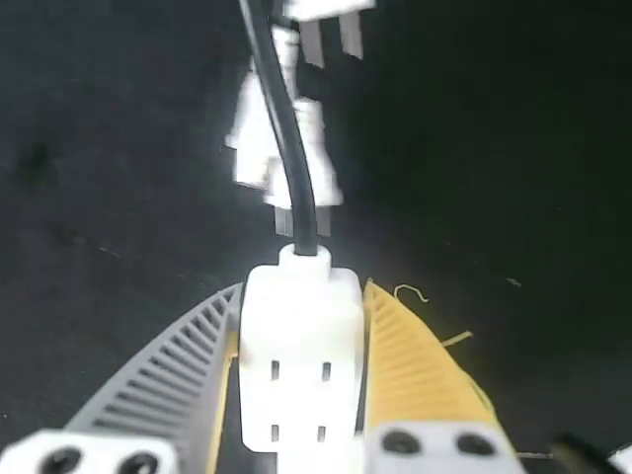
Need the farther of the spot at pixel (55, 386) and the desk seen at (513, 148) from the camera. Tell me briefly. My answer is the spot at pixel (55, 386).
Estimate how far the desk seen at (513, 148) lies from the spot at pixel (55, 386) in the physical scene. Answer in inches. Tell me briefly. Looks like 9.5in.
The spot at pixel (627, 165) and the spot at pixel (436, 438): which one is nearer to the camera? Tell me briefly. That would be the spot at pixel (436, 438).
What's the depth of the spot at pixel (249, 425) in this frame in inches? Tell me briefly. I'd estimate 5.1in.
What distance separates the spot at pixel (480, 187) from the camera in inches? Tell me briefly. Its depth is about 7.2in.
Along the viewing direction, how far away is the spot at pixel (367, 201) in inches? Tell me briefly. The spot at pixel (367, 201) sits about 7.1in away.
